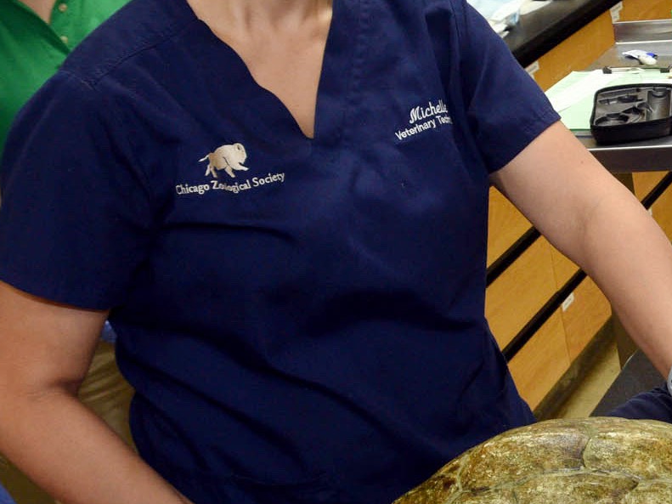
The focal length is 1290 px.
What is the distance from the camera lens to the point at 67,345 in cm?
146

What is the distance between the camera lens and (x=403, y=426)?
1.52 meters

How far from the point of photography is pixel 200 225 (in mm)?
1456

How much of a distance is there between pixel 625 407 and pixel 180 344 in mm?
543

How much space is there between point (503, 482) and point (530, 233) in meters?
2.40

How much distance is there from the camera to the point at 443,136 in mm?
1532

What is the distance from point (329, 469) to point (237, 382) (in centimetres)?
15

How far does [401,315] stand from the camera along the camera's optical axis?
1510 mm

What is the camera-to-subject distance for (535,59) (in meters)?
3.56

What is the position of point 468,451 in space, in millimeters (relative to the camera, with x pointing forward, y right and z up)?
(1337, 139, -209)

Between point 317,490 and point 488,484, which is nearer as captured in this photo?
point 488,484

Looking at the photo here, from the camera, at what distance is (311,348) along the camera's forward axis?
4.86ft

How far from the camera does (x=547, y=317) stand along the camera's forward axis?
3703 mm

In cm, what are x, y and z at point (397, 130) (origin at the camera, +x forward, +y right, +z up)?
(151, 7, 14)

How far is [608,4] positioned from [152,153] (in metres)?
2.89

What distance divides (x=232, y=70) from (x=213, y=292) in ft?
0.82

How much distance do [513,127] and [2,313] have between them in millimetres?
620

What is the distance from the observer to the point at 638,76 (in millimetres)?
2933

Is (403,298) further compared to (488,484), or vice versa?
(403,298)

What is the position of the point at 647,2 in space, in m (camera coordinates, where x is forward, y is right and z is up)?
(4.37, 1.07, 0.86)
